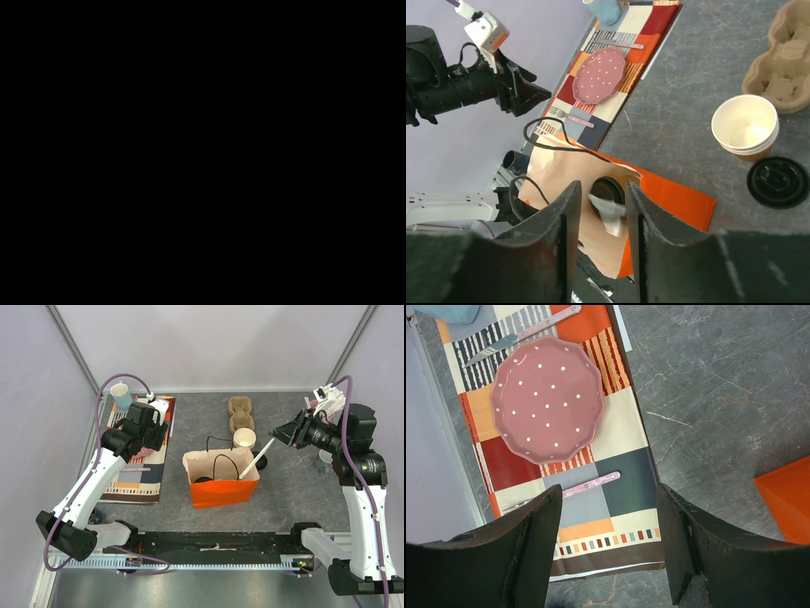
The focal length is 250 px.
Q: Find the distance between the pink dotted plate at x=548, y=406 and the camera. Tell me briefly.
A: I'd estimate 39.7 cm.
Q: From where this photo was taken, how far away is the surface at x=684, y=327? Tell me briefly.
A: Somewhere near 34.7 cm.
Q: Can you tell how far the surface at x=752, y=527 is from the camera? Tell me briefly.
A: Somewhere near 34.6 cm.
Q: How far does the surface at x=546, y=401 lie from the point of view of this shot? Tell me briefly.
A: About 39.7 cm from the camera.
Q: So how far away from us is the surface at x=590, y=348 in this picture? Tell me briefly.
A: Close to 38.1 cm.
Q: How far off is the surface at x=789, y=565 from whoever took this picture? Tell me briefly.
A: 4.4 cm from the camera.
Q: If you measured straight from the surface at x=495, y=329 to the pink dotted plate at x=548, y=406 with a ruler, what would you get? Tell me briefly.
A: I get 17.0 cm.
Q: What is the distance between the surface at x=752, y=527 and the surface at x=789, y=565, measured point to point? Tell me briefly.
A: My estimate is 35.5 cm.
